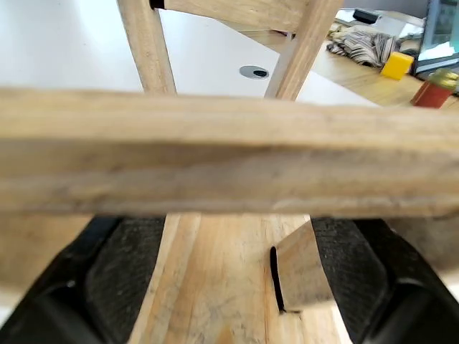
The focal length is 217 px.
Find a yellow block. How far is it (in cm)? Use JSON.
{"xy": [396, 67], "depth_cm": 51.7}
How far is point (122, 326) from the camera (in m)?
0.062
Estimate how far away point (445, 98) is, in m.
0.404
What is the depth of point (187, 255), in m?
0.172
